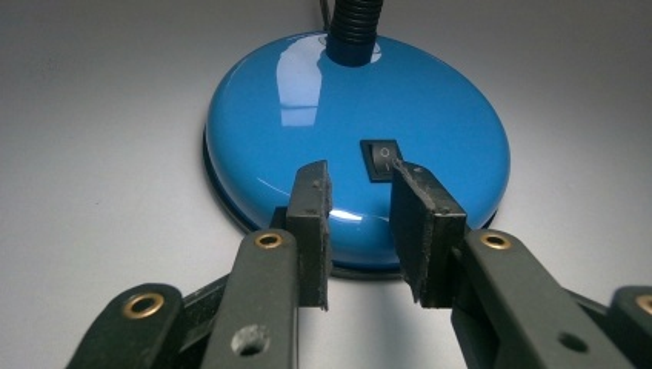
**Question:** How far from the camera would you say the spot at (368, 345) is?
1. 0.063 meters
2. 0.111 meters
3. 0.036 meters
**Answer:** 2

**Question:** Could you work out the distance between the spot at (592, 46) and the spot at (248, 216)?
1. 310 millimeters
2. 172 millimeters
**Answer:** 1

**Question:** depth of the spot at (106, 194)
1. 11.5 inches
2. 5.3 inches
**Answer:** 2

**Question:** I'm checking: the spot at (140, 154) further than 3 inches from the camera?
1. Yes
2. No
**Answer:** 1

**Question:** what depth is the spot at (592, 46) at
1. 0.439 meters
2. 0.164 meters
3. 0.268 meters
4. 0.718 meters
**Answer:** 3

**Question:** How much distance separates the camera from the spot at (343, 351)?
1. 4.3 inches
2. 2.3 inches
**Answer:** 1

